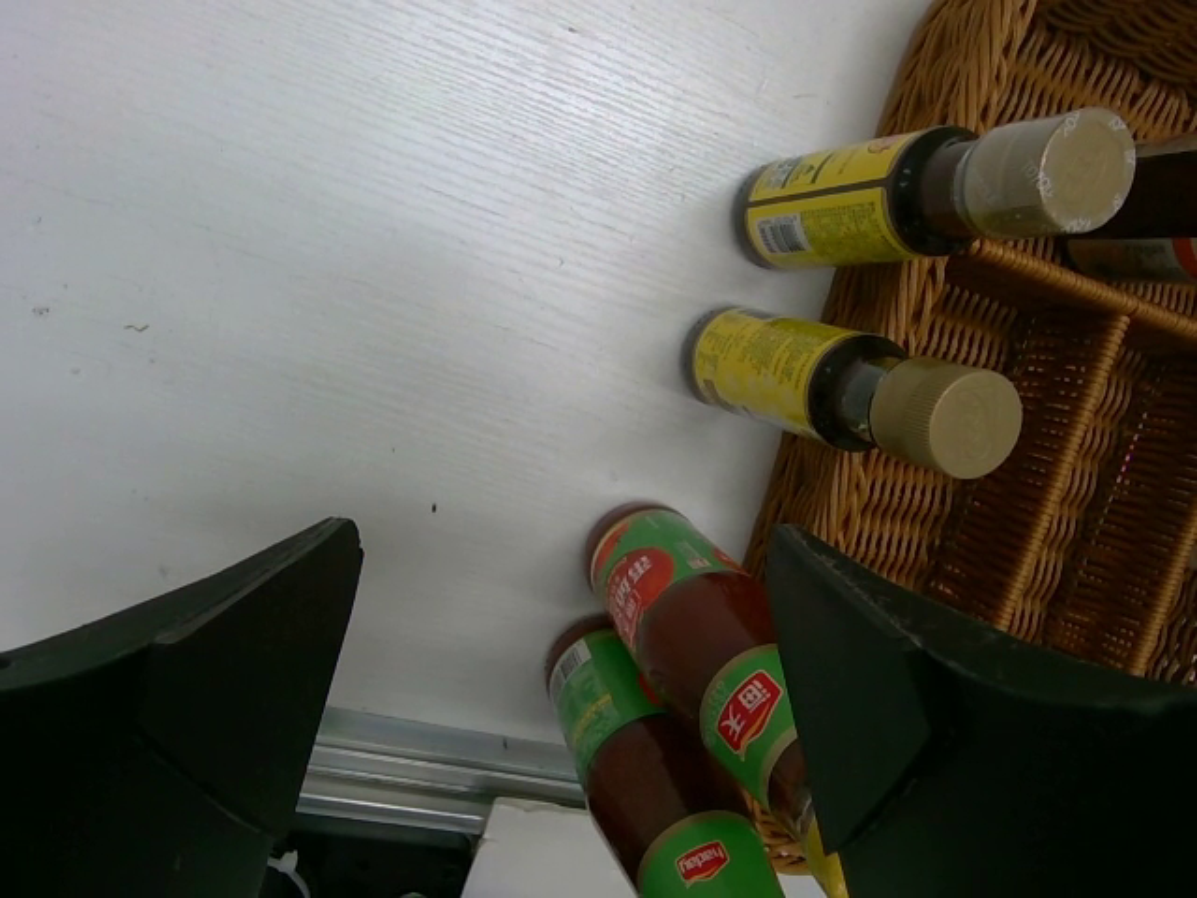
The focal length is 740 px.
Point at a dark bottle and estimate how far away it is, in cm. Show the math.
Location: (900, 197)
Endpoints: (924, 131), (944, 253)
Apparent size = √((944 - 924)² + (253 - 131)²) = 124 px
Real size ≈ 3.5 cm
Distance from the camera = focal length × real size / apparent size = 740 × 3.5 / 124 = 20.9 cm
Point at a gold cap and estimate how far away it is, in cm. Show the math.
Location: (945, 416)
Endpoints: (929, 466), (963, 365)
Apparent size = √((963 - 929)² + (466 - 365)²) = 107 px
Real size ≈ 2.6 cm
Distance from the camera = focal length × real size / apparent size = 740 × 2.6 / 107 = 18.0 cm
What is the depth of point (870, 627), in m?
0.093
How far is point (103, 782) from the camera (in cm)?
7.3
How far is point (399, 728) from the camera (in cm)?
33.5
